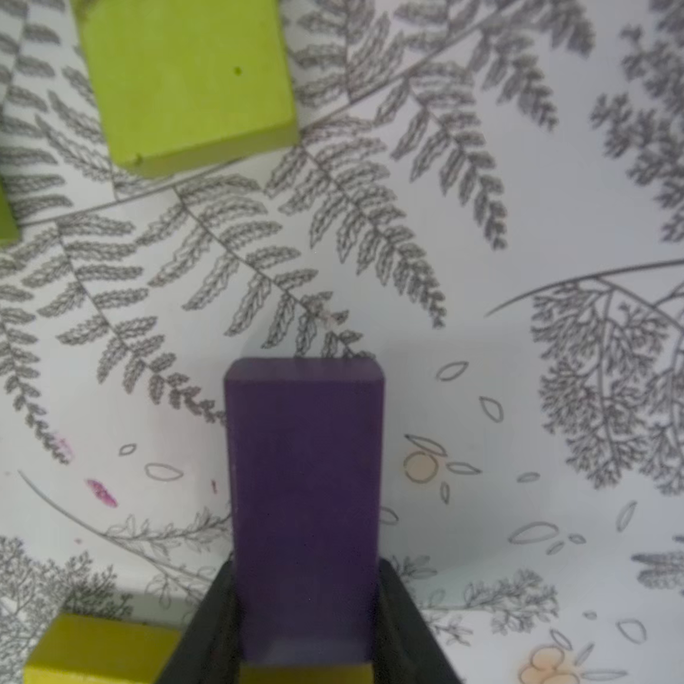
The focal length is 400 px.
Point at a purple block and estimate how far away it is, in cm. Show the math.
Position in the image: (304, 405)
Edges: (232, 512), (378, 512)
Span in pixels = 378 − 232 = 146 px
Actual span ≈ 2.8 cm
Distance = focal length × actual span ÷ span in pixels = 400 × 2.8 ÷ 146 = 7.7 cm
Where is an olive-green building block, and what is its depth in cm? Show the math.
Position in the image: (186, 62)
Edges: (95, 93), (286, 61)
Span in pixels = √((286 − 95)² + (93 − 61)²) = 194 px
Actual span ≈ 2.8 cm
Distance = focal length × actual span ÷ span in pixels = 400 × 2.8 ÷ 194 = 5.8 cm
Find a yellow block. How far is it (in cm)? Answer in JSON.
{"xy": [96, 660], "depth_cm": 9.1}
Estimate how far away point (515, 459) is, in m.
0.09
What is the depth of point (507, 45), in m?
0.07
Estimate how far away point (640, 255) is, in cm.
7.7
